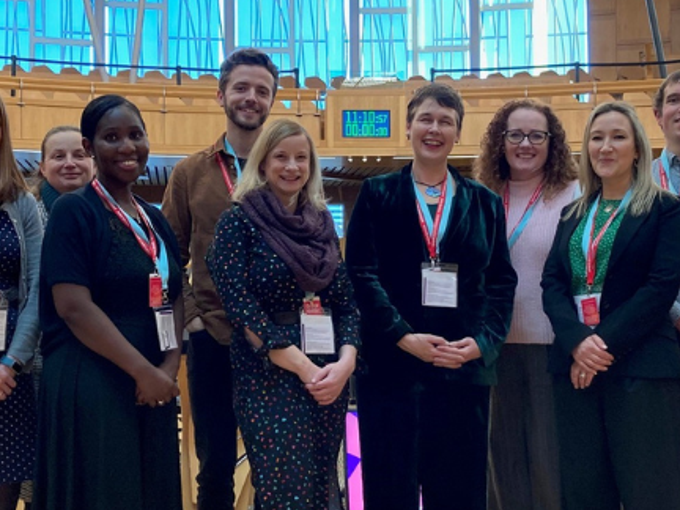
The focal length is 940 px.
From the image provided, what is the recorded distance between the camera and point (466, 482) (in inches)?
87.3

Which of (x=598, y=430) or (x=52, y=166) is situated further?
(x=52, y=166)

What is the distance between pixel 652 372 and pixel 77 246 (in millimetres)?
1310

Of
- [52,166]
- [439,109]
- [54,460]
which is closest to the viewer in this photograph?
[54,460]

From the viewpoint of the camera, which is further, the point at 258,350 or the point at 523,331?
the point at 523,331

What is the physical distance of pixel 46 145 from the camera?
9.31 ft

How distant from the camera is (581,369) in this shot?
215cm

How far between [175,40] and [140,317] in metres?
12.2

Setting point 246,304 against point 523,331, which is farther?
point 523,331

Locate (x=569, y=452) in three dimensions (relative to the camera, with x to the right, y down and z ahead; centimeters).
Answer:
(54, 47, 220)

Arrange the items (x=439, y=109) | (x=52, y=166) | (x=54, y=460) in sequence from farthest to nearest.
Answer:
(x=52, y=166)
(x=439, y=109)
(x=54, y=460)

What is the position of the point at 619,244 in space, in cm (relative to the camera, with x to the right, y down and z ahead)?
(67, -2, 222)

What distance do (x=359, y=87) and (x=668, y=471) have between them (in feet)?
29.3

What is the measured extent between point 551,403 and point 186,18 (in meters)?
12.2

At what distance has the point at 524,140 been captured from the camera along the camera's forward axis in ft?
8.17

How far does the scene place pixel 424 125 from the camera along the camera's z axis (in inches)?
92.1

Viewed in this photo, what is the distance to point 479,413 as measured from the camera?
2.25 metres

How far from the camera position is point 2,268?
2.11 metres

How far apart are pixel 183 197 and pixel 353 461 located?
1235mm

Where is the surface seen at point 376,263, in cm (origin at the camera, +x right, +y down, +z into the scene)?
(9, 2, 230)

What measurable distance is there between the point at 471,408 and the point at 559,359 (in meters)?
0.24

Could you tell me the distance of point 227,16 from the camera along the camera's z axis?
13801mm

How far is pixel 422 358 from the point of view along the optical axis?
2194 millimetres
